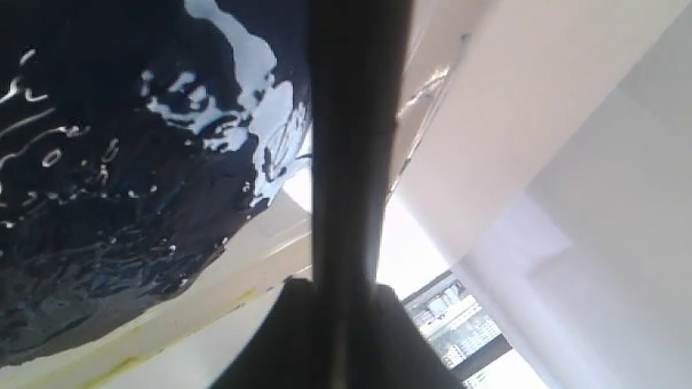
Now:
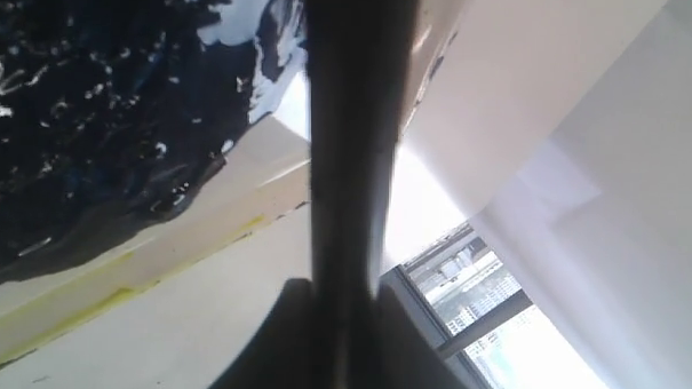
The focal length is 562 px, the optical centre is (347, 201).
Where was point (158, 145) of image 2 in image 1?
[170, 246]
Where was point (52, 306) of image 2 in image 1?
[70, 375]
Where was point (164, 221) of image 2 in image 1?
[170, 299]
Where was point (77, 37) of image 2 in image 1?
[120, 184]
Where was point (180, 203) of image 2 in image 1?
[184, 284]
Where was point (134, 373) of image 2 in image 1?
out of view
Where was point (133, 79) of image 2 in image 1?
[157, 203]
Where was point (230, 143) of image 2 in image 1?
[230, 235]
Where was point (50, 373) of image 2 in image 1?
out of view
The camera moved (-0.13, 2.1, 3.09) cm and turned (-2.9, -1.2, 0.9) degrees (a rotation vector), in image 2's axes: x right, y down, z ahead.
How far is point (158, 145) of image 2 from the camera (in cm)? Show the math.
In image 1: (170, 246)
Lens distortion: small
Corrected for the turn = (170, 246) rotated by (2.9, 1.2, -0.9) degrees = (184, 220)
Shift in y = 220 − 145 = 75 px
Pixels from centre = 220 − 201 = 19 px
Depth = (focal length × move down − pixels from centre × move ahead) ÷ shift = (562 × 2.1 − 19 × 3.09) ÷ 75 = (1180.2 − 58.71) ÷ 75 = 1121.49 ÷ 75 = 15.0 cm
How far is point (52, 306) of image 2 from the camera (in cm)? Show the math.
In image 1: (70, 375)
Lens distortion: small
Corrected for the turn = (70, 375) rotated by (2.9, 1.2, -0.9) degrees = (91, 347)
Shift in y = 347 − 306 = 41 px
Pixels from centre = 347 − 201 = 146 px
Depth = (focal length × move down − pixels from centre × move ahead) ÷ shift = (562 × 2.1 − 146 × 3.09) ÷ 41 = (1180.2 − 451.14) ÷ 41 = 729.06 ÷ 41 = 17.8 cm
